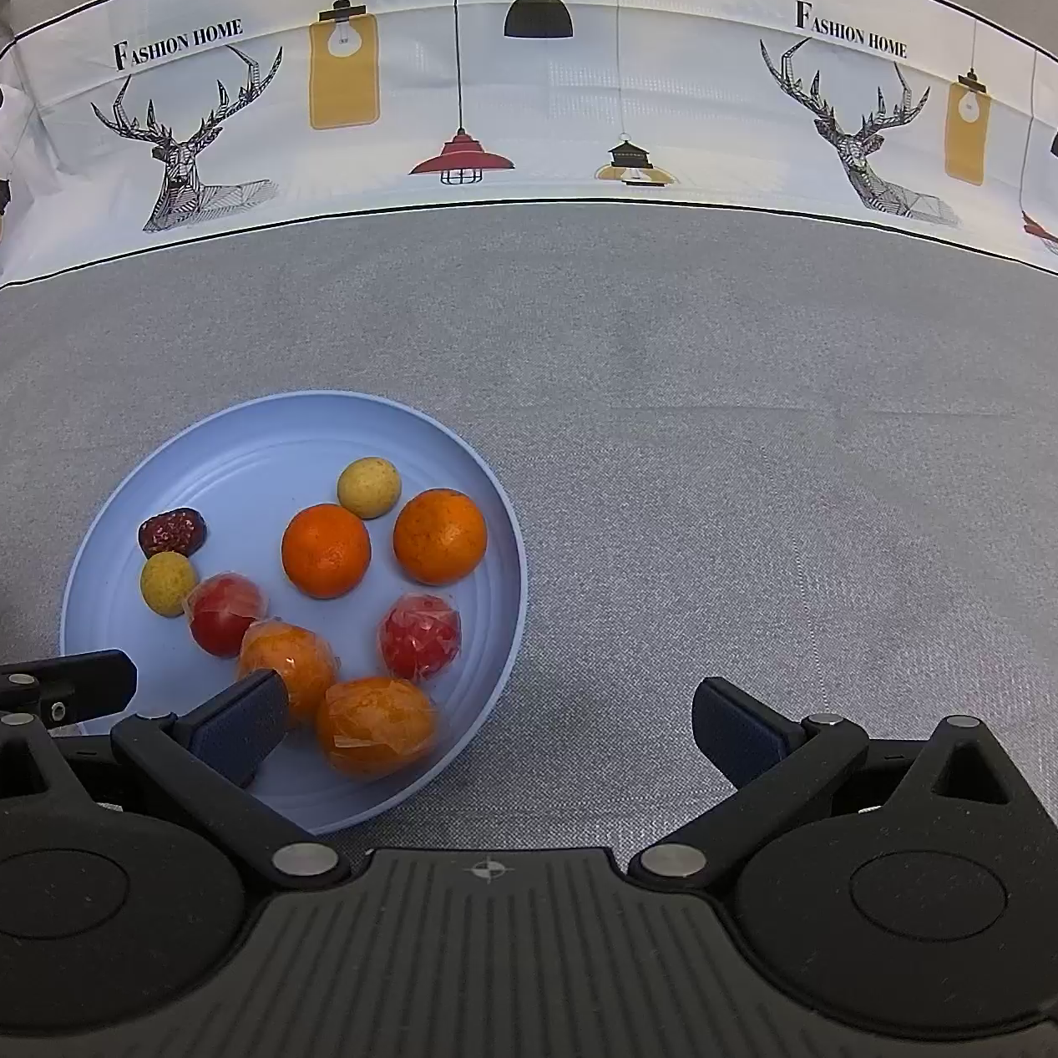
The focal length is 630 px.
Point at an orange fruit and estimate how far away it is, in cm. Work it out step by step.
Position in the image: (326, 543)
Endpoints: (326, 503), (326, 598)
Apparent span = 598 − 503 = 95 px
True span ≈ 3.8 cm
Distance = focal length × true span / apparent span = 630 × 3.8 / 95 = 25.2 cm
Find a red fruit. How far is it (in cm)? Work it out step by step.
Position in the image: (419, 630)
Endpoints: (391, 609), (446, 664)
Apparent span = √((446 − 391)² + (664 − 609)²) = 78 px
True span ≈ 2.8 cm
Distance = focal length × true span / apparent span = 630 × 2.8 / 78 = 22.6 cm
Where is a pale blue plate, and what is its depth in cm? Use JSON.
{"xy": [261, 460], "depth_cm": 28.8}
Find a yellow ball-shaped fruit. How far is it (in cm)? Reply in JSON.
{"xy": [169, 577], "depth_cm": 24.1}
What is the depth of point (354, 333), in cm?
34.3
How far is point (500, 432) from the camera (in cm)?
29.7
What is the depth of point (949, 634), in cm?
22.9
